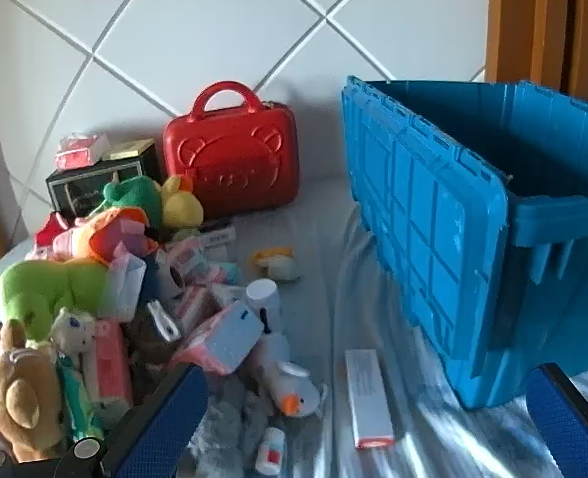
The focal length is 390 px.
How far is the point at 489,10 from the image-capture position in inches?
31.97

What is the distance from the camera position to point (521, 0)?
29.15 inches

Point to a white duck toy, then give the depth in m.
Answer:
(291, 392), 0.406 m

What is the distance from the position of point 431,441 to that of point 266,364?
0.205 m

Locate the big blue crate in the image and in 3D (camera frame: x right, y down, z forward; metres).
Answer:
(539, 226), at (0.161, -0.010, 0.218)

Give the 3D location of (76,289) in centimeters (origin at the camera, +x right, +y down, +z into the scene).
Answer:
(-29.2, 6.1, 44.9)

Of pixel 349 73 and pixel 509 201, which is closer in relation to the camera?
pixel 509 201

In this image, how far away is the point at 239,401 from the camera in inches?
16.09

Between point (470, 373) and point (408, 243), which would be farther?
point (408, 243)

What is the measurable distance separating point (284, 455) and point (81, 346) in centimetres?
27.5

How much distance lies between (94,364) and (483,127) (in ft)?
2.777

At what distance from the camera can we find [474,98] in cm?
72.6

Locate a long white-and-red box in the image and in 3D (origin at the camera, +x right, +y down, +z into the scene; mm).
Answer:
(370, 398), at (81, 182, 407)

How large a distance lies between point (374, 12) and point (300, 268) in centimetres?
66.5

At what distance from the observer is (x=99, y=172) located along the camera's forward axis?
78.1 cm

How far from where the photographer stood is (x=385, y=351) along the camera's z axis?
1.577 ft

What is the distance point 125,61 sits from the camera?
821 mm

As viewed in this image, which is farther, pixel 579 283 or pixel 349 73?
pixel 349 73

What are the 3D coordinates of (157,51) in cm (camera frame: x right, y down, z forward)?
(-35.4, -44.7, 82.4)

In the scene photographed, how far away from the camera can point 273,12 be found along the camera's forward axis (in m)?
0.815
